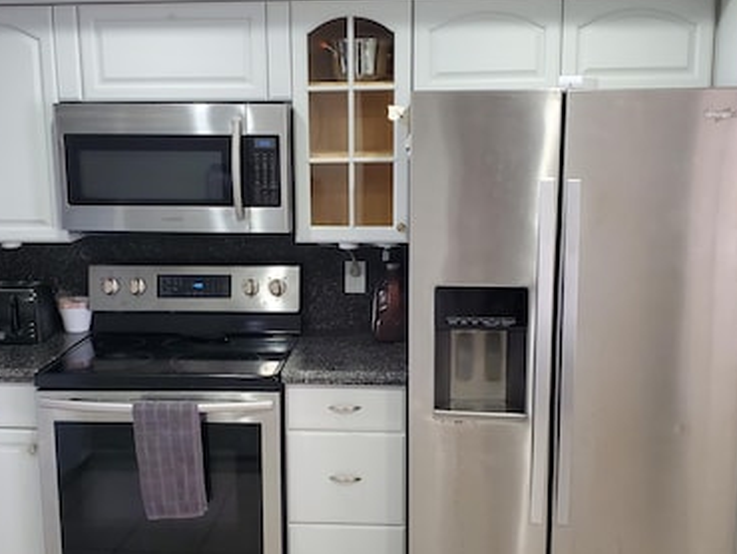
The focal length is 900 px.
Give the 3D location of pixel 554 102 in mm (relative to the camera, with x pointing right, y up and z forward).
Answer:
(465, 434, 2264)

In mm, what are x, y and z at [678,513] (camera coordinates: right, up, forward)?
(839, -641, 2424)

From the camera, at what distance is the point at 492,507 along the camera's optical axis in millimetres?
2464

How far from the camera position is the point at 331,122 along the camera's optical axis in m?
2.95

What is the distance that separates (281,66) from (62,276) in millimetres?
1128

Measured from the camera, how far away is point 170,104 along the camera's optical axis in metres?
2.79

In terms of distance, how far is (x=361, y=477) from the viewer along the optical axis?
2.70 m

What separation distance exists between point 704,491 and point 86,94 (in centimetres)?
219

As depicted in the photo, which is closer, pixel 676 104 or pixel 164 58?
pixel 676 104

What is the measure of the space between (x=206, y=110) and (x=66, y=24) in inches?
20.7

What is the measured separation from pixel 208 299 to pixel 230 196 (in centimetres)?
45

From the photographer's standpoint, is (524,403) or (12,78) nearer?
(524,403)

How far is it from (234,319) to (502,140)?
1.26 metres

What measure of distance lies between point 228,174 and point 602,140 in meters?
1.16

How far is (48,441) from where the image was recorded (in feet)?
8.77

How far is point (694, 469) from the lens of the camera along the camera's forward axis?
2401 mm

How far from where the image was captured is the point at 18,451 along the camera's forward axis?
274cm

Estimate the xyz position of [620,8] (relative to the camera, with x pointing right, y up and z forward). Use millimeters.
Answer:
(756, 803, 2736)

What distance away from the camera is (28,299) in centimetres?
299

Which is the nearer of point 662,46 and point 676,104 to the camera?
point 676,104

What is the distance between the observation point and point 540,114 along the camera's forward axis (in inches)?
89.4
